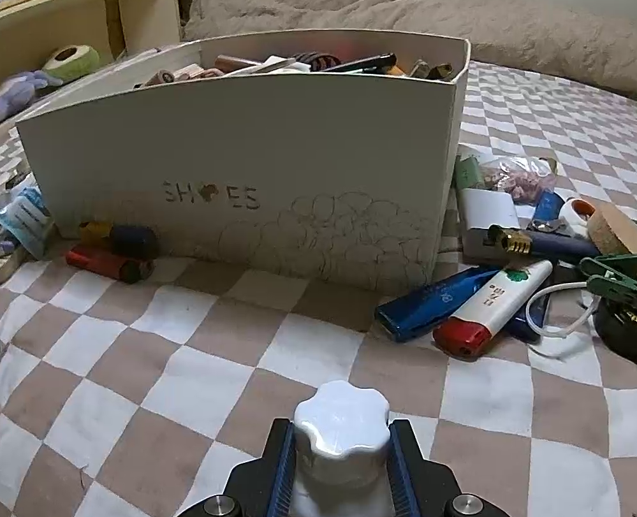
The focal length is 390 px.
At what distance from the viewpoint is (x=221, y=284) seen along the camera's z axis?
217 mm

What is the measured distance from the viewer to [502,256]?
216mm

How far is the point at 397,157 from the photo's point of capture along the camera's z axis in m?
0.162

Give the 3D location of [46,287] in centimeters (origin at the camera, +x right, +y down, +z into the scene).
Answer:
(-18.9, 1.1, 22.6)

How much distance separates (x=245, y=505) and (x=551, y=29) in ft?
3.591

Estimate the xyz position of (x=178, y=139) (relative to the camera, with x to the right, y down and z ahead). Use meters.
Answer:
(-0.074, -0.065, 0.193)

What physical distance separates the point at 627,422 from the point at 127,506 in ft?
0.684

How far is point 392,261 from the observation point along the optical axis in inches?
7.70

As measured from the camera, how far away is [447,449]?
0.410 ft

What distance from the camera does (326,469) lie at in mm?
95

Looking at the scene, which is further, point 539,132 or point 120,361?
point 539,132

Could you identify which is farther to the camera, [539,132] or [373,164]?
[539,132]

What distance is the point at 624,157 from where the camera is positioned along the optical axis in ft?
1.293

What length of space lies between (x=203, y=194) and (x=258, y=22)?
1003 mm

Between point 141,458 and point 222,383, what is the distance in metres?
0.047

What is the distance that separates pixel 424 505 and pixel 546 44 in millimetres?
1045

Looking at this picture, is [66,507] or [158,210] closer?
[66,507]

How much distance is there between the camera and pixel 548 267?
0.185m

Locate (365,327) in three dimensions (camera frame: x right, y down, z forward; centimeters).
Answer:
(2.2, 3.3, 18.3)

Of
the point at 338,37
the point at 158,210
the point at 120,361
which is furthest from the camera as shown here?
the point at 338,37

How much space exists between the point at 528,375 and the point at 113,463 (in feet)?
0.588

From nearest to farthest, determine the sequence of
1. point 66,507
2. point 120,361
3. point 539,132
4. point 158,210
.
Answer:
point 66,507, point 120,361, point 158,210, point 539,132

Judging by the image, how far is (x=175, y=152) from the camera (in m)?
0.199
